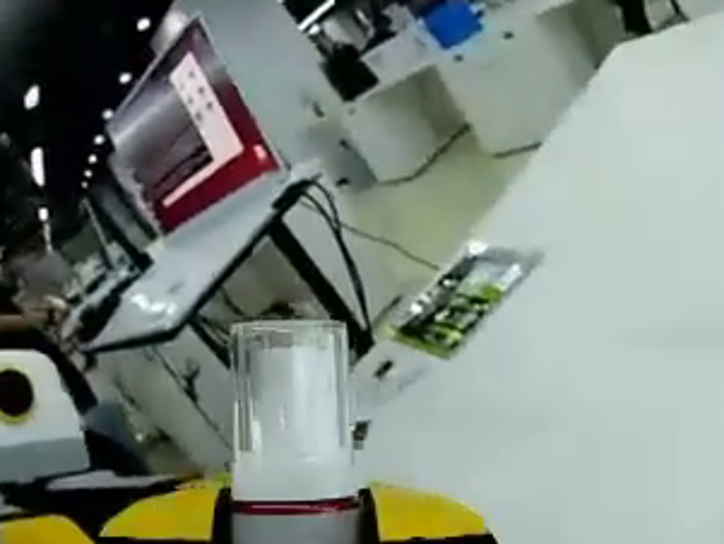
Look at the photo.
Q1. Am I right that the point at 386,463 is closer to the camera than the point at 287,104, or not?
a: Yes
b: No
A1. a

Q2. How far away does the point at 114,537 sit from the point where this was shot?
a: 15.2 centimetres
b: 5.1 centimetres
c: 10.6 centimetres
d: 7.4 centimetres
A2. d

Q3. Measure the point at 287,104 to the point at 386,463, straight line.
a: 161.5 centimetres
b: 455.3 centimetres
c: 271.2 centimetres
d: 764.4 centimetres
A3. b

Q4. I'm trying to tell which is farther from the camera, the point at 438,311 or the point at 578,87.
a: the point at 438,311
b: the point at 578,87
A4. b

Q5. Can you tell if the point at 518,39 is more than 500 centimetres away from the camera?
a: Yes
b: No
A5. b

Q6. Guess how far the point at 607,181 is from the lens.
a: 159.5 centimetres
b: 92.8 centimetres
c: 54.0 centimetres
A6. c

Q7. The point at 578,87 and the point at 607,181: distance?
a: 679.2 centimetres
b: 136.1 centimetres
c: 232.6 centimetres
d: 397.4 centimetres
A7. c

